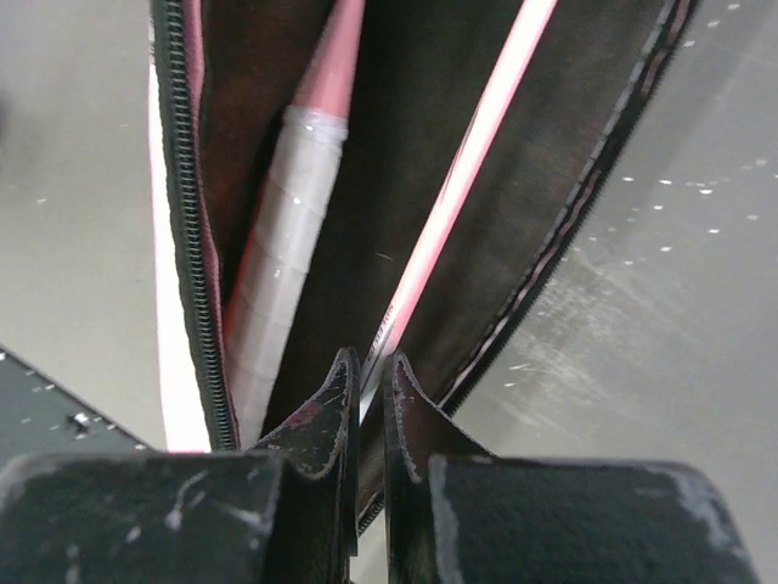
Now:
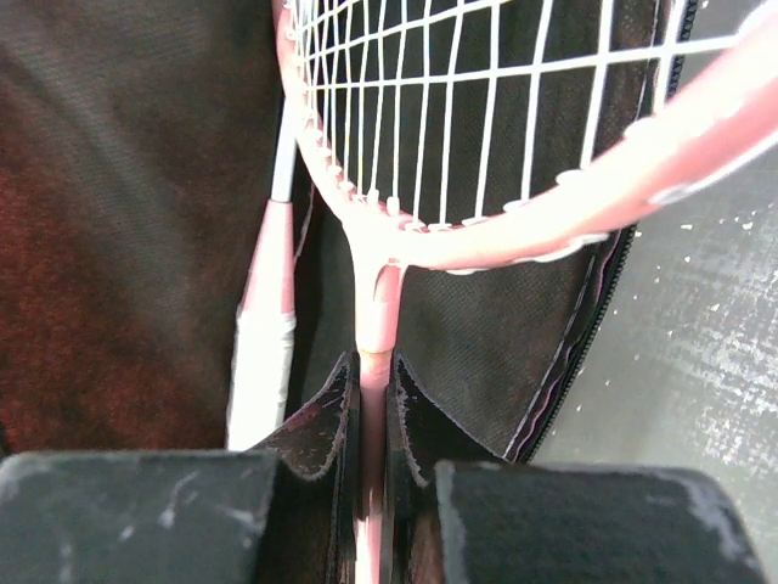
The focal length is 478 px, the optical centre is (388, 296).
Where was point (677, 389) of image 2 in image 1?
[619, 307]
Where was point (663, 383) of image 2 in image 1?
[610, 301]
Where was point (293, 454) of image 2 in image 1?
on the gripper
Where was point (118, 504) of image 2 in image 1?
on the gripper
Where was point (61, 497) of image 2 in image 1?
on the gripper
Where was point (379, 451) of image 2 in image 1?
on the gripper
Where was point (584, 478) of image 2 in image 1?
on the gripper
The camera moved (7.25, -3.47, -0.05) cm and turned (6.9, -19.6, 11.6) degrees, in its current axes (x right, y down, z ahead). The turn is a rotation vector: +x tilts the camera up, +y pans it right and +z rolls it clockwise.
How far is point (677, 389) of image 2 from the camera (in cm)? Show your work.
Same point in image 1: (619, 307)
Lens distortion: small
With the camera's turn undone = (619, 307) rotated by (-6.9, 19.6, -11.6) degrees = (877, 296)
Parallax in x = 877 - 677 = 200 px
Pixels from centre = 877 - 388 = 489 px
Depth = (focal length · move right - pixels from centre · move ahead) / parallax = (478 · 7.25 - 489 · (-0.05)) / 200 = (3465.5 - (-24.45)) / 200 = 3489.95 / 200 = 17.4 cm
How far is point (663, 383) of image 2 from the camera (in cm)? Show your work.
Same point in image 1: (610, 301)
Lens distortion: small
With the camera's turn undone = (610, 301) rotated by (-6.9, 19.6, -11.6) degrees = (860, 291)
Parallax in x = 860 - 663 = 197 px
Pixels from centre = 860 - 388 = 472 px
Depth = (focal length · move right - pixels from centre · move ahead) / parallax = (478 · 7.25 - 472 · (-0.05)) / 197 = (3465.5 - (-23.6)) / 197 = 3489.1 / 197 = 17.7 cm
